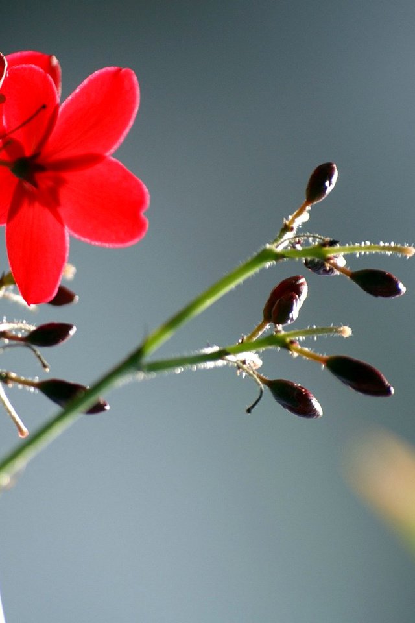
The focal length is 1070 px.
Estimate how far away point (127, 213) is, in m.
0.116
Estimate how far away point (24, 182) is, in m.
0.122
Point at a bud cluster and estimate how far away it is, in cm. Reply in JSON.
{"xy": [296, 298], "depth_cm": 12.2}
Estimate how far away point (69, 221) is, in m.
0.120
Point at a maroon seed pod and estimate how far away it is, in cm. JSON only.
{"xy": [68, 394], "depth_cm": 12.0}
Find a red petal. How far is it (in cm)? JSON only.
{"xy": [35, 246], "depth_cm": 12.1}
